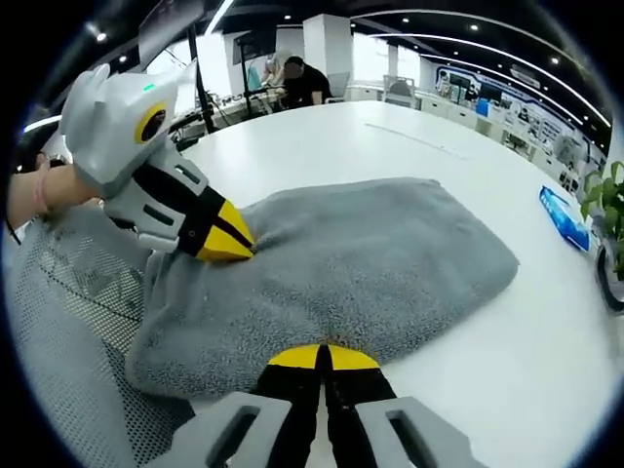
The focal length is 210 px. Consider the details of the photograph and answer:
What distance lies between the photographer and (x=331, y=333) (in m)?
0.12

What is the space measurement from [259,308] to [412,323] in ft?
0.34

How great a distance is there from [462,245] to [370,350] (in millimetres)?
135

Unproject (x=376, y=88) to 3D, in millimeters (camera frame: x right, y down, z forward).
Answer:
(838, -2378, 2275)

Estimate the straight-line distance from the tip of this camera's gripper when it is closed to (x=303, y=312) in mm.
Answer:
26

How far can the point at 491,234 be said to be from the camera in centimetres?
17.0

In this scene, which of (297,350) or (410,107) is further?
(410,107)

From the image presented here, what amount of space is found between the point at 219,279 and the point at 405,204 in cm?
19.6

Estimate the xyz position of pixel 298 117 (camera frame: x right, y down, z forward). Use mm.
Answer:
(-75, -463, 616)

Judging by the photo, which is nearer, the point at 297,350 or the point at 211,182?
the point at 297,350

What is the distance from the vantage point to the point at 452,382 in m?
0.10

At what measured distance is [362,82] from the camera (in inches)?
146.20

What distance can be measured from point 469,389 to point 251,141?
1.903ft

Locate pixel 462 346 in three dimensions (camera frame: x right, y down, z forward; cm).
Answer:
(10.4, 7.2, 11.1)

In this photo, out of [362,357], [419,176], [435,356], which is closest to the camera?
[362,357]

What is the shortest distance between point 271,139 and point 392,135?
29.8 centimetres

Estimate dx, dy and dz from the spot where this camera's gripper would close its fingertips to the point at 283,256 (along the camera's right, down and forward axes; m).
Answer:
(-0.041, -0.049, 0.037)

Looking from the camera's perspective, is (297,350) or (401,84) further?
(401,84)

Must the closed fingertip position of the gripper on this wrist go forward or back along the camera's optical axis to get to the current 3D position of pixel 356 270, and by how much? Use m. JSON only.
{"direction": "forward", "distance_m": 0.020}

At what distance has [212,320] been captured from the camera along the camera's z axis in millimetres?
124

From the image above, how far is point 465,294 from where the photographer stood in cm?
13.2

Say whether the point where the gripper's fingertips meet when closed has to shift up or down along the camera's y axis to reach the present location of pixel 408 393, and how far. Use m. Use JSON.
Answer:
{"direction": "down", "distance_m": 0.036}

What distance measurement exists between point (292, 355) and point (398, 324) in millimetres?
70

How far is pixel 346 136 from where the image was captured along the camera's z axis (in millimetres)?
422

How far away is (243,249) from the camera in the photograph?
162 millimetres

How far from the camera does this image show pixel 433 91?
3752mm

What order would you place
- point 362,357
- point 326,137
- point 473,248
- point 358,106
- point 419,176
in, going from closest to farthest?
point 362,357
point 473,248
point 419,176
point 326,137
point 358,106
